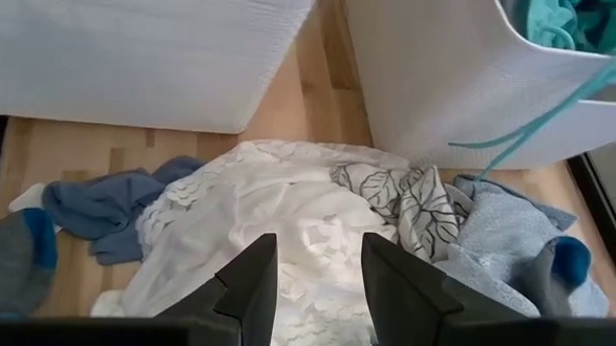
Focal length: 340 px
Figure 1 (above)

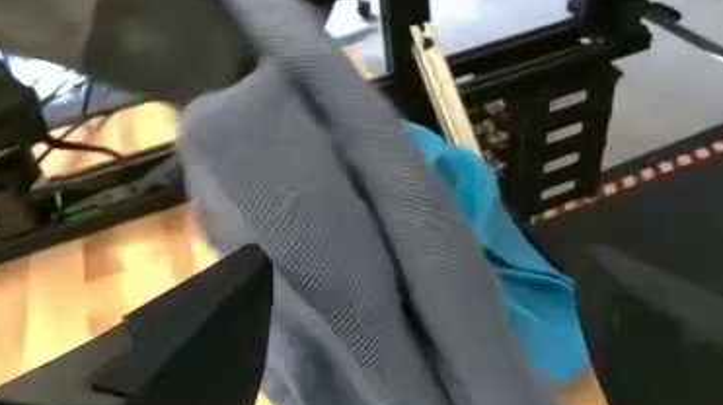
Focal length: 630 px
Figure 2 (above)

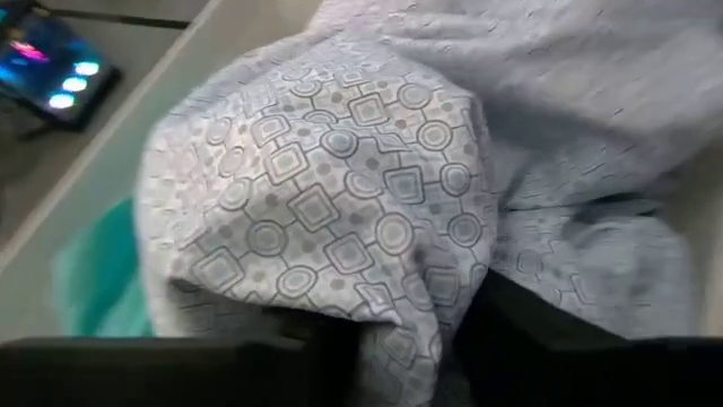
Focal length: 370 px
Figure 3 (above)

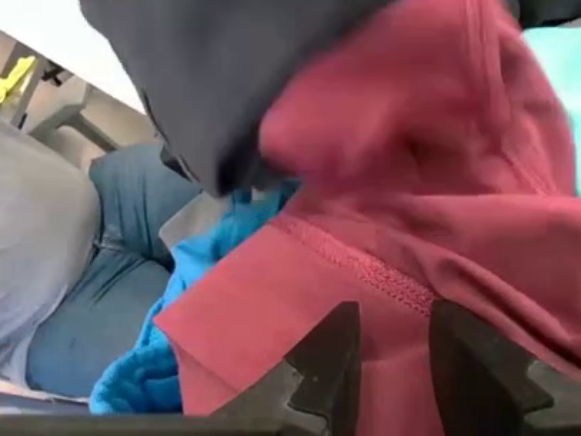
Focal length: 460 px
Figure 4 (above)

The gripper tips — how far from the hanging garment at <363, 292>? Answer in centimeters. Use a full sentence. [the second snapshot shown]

The separation between the fingertips and the hanging garment at <363, 292> measures 1.2 cm.

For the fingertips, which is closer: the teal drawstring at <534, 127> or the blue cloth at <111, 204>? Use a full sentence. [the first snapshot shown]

Between the teal drawstring at <534, 127> and the blue cloth at <111, 204>, the closer to the fingers is the blue cloth.

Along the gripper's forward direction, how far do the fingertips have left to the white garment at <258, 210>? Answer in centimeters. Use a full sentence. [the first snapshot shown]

Depth-wise, along the approach, the white garment at <258, 210> lies in front of the fingers by 19.5 cm.

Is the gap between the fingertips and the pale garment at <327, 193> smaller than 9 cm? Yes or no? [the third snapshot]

yes

